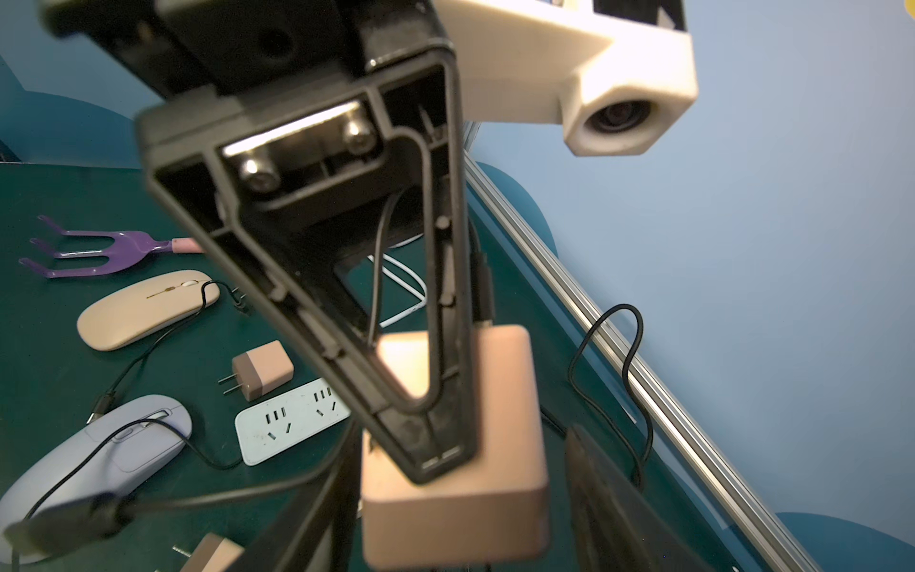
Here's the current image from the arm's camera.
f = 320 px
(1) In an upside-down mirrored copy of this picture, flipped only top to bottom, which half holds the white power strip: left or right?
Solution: left
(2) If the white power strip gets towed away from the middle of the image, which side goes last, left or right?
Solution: right
